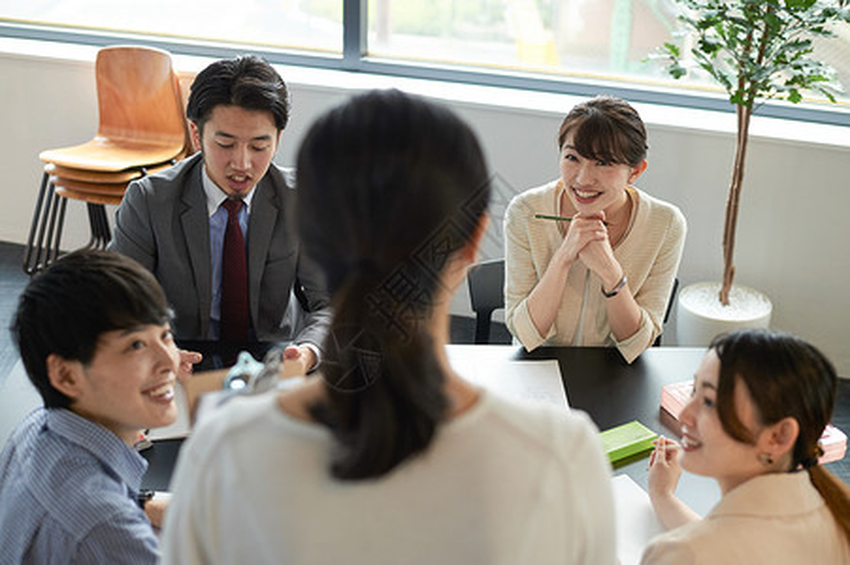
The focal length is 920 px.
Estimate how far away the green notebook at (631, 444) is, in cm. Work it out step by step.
Endpoints: (605, 452), (656, 433)
True span ≈ 11.1 cm
Span in pixels = √((656 − 605)² + (452 − 433)²) = 54 px
Distance from the camera = focal length × true span / span in pixels = 920 × 11.1 / 54 = 189.1 cm
